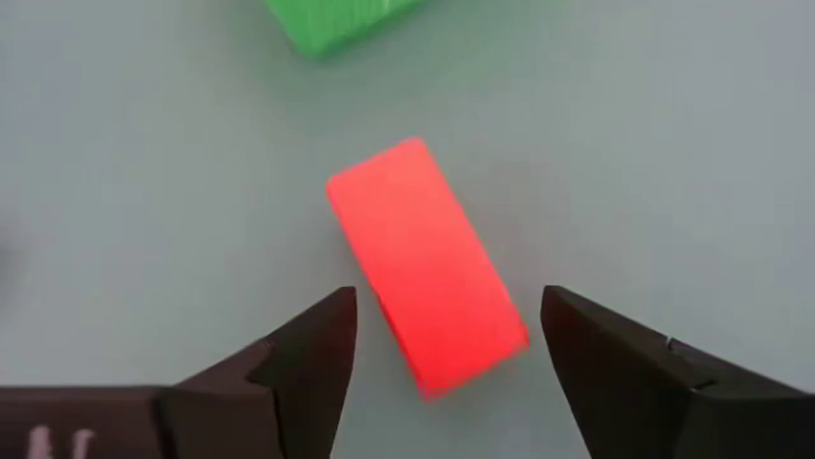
[request] Distance between end-effector fingertips and the red block at (427, 260)?
[reply] 1.4 cm.
